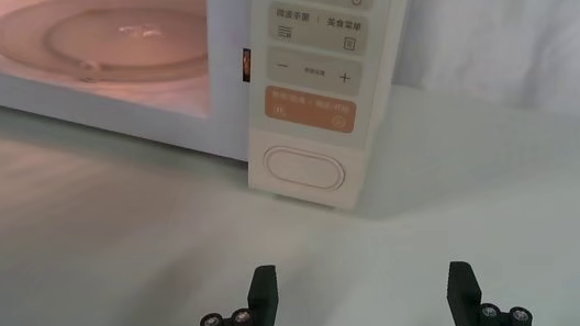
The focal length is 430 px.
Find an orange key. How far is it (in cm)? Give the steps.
Pixel: (310, 111)
Edge pixels: (265, 100), (354, 118)
Span in pixels = sqrt((354 - 265)^2 + (118 - 100)^2) = 91 px
Actual span: about 5.8 cm
Depth = focal length * actual span / span in pixels = 430 * 5.8 / 91 = 27.4 cm
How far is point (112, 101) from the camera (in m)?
0.335
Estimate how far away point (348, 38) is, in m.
0.246
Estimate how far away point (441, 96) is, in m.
0.528
